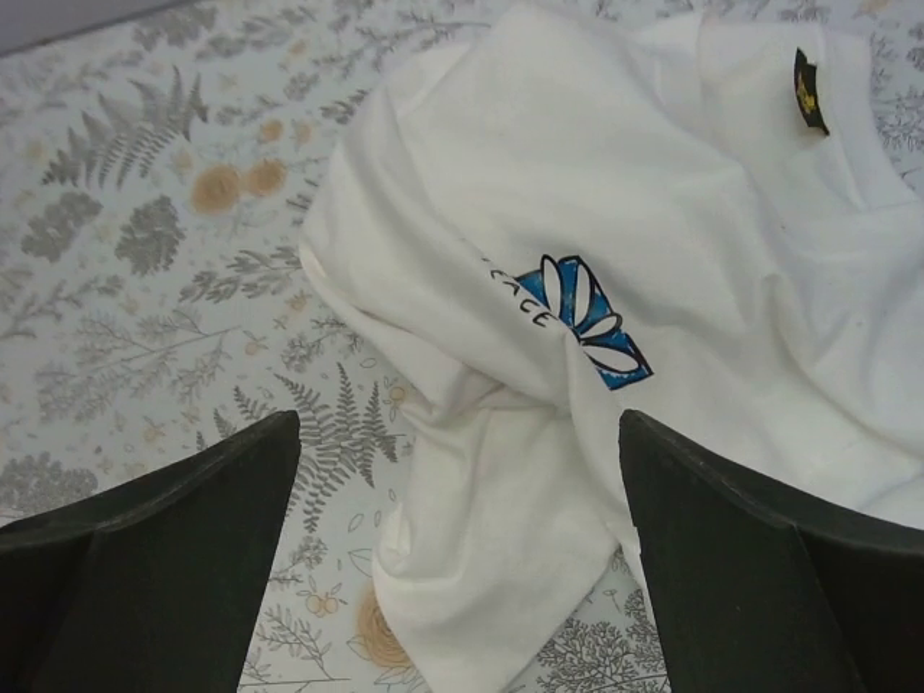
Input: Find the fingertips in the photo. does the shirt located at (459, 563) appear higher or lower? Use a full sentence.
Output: The shirt located at (459, 563) is lower in the photo.
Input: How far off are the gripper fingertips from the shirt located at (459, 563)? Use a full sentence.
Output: The straight-line distance between the gripper tips and the shirt located at (459, 563) is 17.0 centimeters.
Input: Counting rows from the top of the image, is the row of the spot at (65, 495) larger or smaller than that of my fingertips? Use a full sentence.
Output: The row number is larger for the spot at (65, 495).
